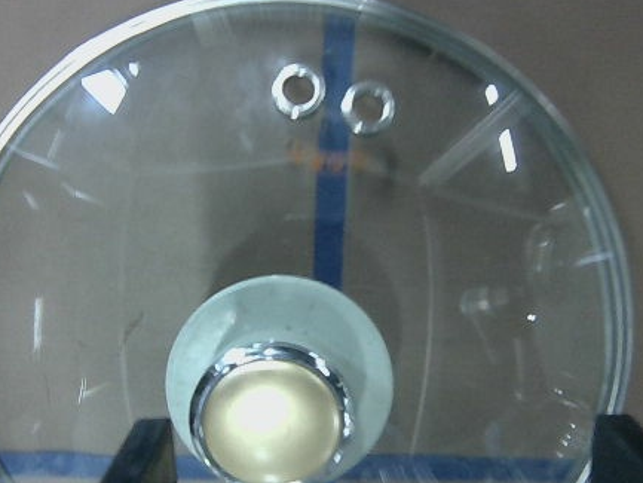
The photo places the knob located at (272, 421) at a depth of 160 mm.
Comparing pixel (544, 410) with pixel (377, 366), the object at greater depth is pixel (544, 410).
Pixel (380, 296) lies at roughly 227 mm from the camera.
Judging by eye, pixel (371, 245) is 226 mm from the camera.
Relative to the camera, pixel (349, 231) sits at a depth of 225 mm.
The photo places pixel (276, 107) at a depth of 219 mm.
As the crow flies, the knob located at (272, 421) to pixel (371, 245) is 82 mm.
